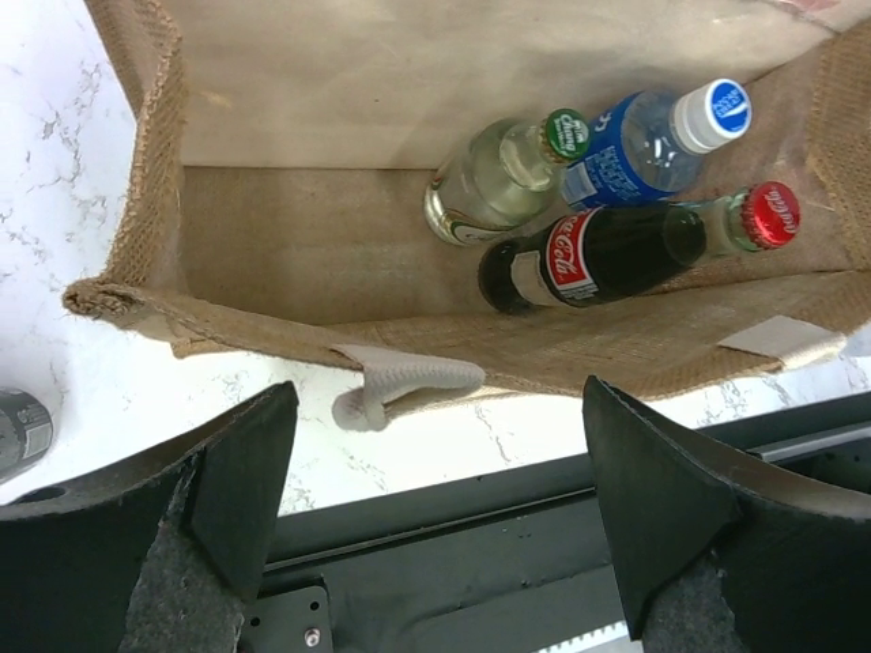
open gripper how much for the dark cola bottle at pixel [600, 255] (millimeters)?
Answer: 44mm
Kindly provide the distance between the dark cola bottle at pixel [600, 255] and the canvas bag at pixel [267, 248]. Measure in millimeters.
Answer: 229mm
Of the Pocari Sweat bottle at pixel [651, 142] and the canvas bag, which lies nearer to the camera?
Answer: The Pocari Sweat bottle
